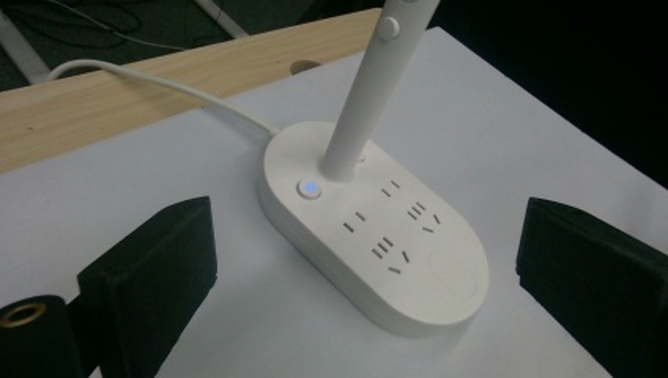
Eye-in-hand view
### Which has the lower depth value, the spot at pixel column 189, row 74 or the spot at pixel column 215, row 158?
spot at pixel column 215, row 158

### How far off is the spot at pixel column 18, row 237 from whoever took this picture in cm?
18.8

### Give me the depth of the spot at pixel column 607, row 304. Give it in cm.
6.8

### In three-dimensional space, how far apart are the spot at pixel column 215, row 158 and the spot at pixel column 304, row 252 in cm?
10.0

